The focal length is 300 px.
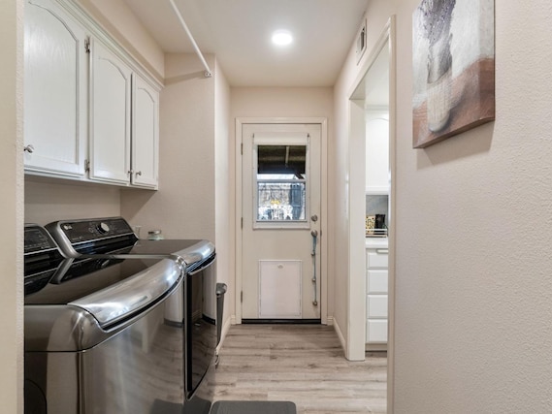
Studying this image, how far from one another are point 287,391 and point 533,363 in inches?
70.7

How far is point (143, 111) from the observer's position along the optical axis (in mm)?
2131

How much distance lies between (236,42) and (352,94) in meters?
0.98

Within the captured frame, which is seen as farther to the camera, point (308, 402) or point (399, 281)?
point (308, 402)

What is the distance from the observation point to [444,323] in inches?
38.6

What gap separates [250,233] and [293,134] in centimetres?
115

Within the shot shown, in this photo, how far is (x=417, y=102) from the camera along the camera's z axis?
1.12 meters

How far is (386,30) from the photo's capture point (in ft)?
4.98

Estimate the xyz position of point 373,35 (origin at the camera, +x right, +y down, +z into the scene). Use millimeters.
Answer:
(575, -1006, 1774)

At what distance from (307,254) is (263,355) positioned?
1106 millimetres

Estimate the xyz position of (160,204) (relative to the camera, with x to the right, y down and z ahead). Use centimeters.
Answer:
(-92, -2, 244)

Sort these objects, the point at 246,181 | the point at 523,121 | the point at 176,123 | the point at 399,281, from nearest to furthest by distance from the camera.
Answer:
1. the point at 523,121
2. the point at 399,281
3. the point at 176,123
4. the point at 246,181

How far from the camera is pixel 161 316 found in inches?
44.3

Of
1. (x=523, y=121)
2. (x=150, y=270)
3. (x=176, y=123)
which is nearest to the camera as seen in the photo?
(x=523, y=121)

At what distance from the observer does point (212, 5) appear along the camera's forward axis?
189 cm

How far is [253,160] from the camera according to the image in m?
3.26

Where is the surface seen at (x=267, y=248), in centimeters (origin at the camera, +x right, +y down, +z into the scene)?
(-9, 45, 328)

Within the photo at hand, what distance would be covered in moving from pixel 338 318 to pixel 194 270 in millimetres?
1903

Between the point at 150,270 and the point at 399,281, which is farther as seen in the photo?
the point at 399,281

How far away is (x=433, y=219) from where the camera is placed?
1.06 metres

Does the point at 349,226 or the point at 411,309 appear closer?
the point at 411,309

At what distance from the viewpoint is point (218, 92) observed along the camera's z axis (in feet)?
8.58

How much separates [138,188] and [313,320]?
220 cm
